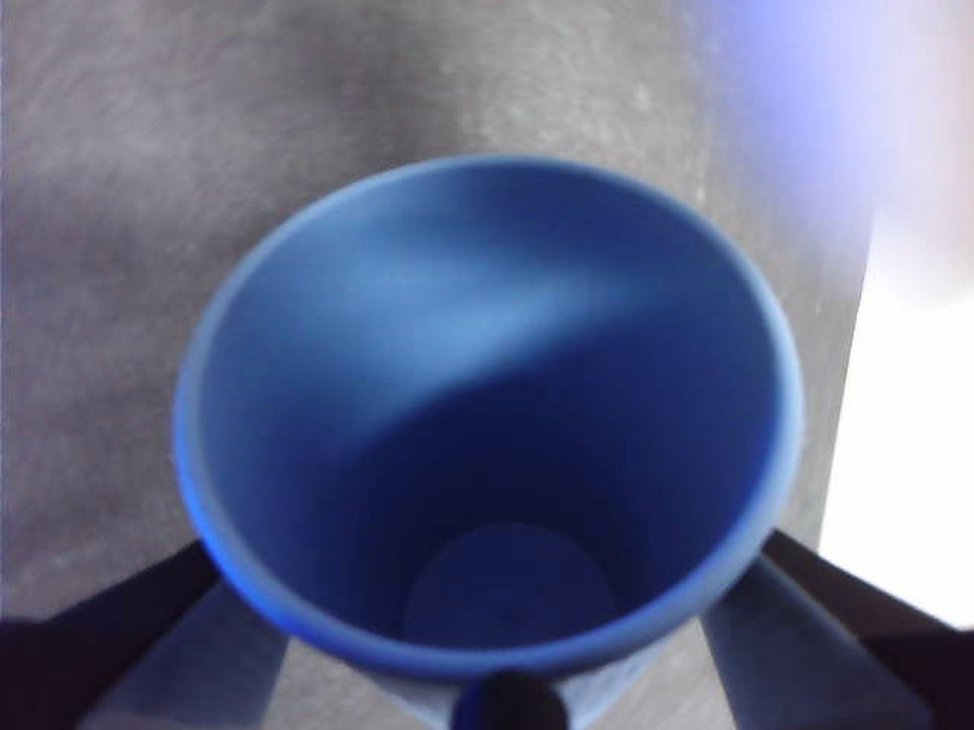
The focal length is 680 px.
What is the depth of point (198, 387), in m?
0.078
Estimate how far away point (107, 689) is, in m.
0.067
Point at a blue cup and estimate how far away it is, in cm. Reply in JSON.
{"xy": [489, 414], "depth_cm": 13.8}
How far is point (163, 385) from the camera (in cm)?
17.6
